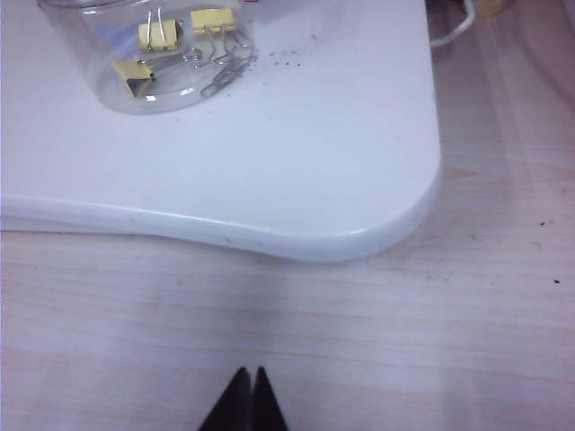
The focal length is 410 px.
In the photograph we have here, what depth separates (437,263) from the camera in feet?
0.662

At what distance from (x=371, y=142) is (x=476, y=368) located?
0.104 m

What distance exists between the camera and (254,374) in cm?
18.1

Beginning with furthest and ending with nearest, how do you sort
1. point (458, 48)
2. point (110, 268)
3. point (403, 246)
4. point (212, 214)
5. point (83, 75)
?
point (458, 48) > point (83, 75) > point (110, 268) > point (403, 246) > point (212, 214)

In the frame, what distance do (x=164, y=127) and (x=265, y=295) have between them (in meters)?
0.100

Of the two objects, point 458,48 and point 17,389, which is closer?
point 17,389

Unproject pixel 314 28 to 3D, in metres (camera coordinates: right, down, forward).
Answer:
(0.013, -0.112, 0.248)

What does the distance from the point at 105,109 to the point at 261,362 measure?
0.524ft

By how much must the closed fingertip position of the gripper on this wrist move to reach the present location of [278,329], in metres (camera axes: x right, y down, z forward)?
(0.002, 0.017, 0.096)

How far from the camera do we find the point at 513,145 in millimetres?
244

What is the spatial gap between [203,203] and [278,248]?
38 millimetres

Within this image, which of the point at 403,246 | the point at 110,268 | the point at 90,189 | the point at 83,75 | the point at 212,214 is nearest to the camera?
the point at 212,214

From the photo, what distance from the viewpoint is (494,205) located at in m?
0.219

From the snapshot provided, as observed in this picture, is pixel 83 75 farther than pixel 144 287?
Yes

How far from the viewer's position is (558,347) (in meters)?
0.168

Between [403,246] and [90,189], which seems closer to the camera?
[90,189]

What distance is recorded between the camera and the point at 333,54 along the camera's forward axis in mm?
227

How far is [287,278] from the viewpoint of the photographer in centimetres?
20.9

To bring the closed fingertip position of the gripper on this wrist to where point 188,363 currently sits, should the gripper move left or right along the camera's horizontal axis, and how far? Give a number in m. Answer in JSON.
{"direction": "left", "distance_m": 0.039}

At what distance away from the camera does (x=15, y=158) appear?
213mm

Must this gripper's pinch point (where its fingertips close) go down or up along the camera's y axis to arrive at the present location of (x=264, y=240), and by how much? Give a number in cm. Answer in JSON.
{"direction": "up", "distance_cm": 2.7}

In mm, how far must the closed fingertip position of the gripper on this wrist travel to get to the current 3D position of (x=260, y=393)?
10

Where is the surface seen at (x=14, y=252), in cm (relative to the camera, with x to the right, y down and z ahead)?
(-17.0, 2.4, 25.1)

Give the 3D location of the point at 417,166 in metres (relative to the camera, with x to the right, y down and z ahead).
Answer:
(0.051, -0.019, 0.166)

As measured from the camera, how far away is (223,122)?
204 millimetres

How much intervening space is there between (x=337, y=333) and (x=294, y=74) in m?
0.135

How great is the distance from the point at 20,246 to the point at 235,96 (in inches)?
6.48
